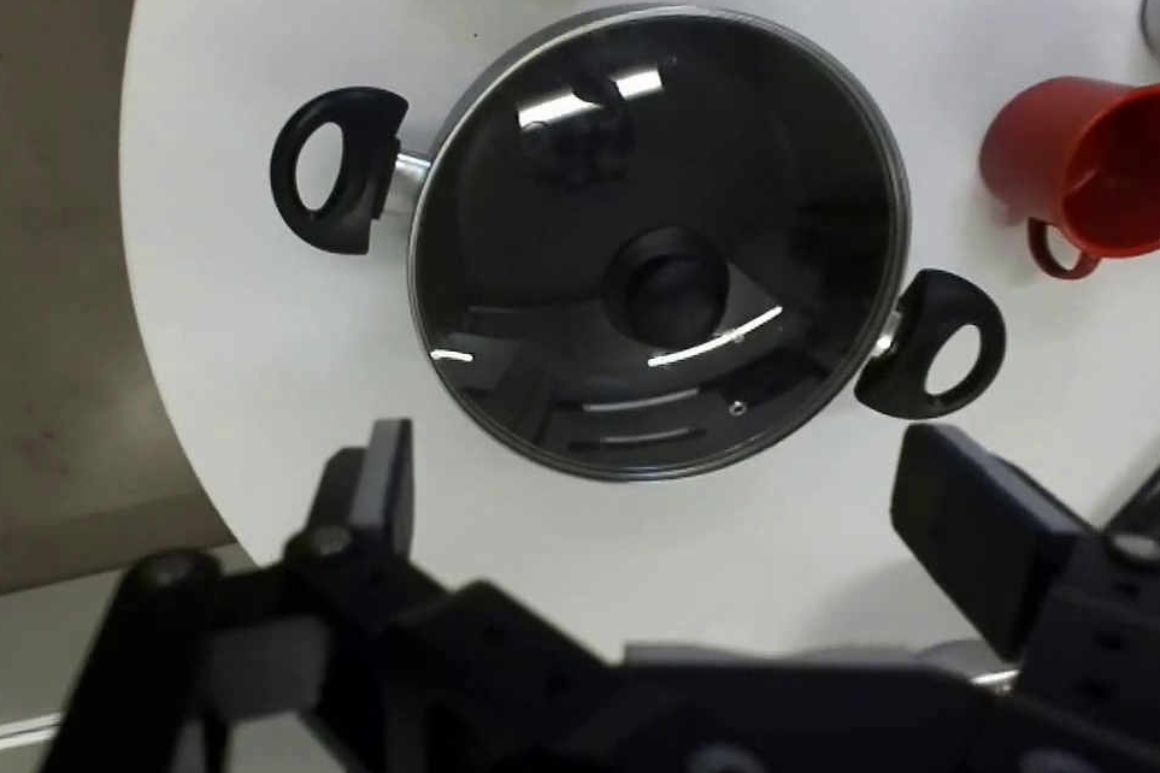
- the lid @ (545, 231) breadth: 24.3 cm
- viewer distance to the lid @ (545, 231): 51.0 cm
